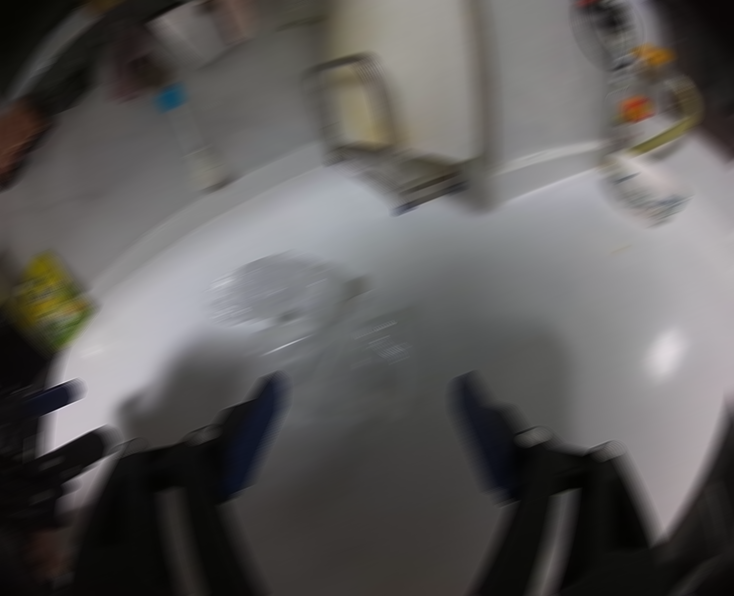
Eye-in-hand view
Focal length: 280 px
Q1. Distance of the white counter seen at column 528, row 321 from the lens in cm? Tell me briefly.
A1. 17.5 centimetres or so.

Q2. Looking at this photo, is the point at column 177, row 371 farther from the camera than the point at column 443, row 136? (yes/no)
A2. Yes

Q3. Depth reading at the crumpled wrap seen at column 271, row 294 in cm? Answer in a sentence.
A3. Its depth is about 18.0 centimetres.

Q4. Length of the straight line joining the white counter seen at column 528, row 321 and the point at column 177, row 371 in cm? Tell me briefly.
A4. ~29.0 centimetres

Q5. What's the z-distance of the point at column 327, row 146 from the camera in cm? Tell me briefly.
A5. Close to 39.0 centimetres.

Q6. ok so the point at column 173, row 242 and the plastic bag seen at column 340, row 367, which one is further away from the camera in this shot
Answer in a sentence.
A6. The point at column 173, row 242, it's more distant.

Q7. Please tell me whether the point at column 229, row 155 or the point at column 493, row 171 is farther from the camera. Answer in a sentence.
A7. The more distant is the point at column 229, row 155.

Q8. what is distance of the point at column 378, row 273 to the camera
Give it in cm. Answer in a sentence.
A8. The camera is 23.1 centimetres from the point at column 378, row 273.

